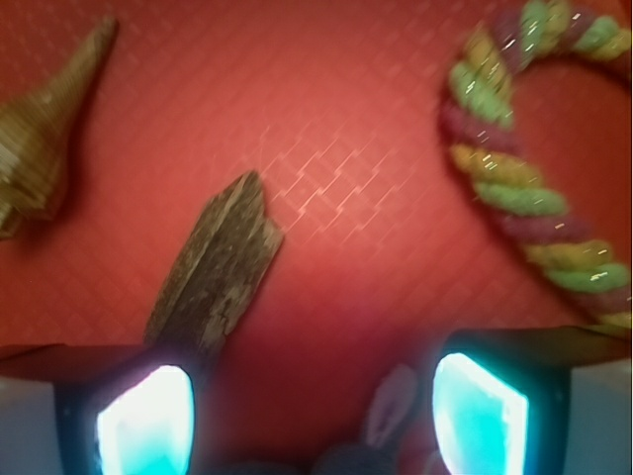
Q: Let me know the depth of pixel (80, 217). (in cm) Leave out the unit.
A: 10.6
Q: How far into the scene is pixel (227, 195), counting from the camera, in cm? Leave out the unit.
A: 9.4
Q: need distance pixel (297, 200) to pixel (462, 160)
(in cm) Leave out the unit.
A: 5.0
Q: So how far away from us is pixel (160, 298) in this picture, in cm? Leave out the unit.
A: 8.7
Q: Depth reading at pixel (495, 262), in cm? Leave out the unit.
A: 9.7
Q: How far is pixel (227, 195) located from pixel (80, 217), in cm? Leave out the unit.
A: 5.5
